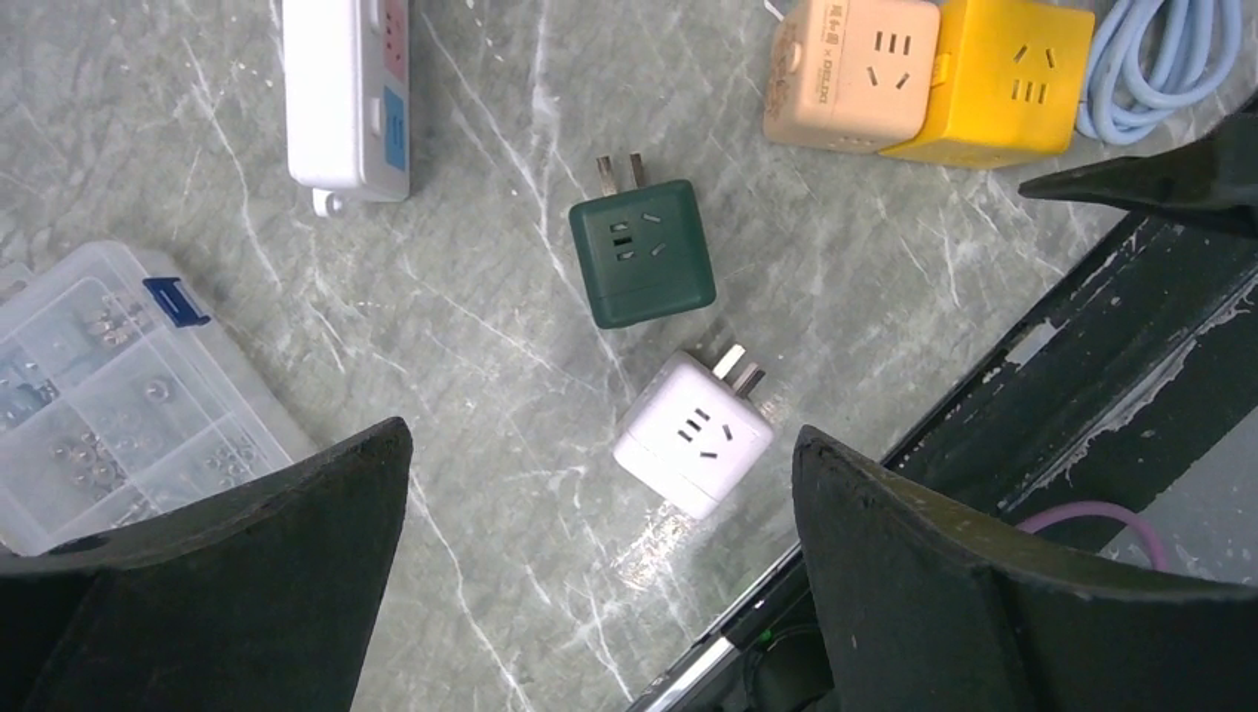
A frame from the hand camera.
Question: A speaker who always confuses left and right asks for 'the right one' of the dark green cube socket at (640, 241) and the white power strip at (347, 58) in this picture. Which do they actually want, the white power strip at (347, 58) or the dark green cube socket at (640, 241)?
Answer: The white power strip

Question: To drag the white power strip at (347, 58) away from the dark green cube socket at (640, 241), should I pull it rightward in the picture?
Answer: No

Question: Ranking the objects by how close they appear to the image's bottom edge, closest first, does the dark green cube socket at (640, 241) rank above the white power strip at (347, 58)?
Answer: Yes

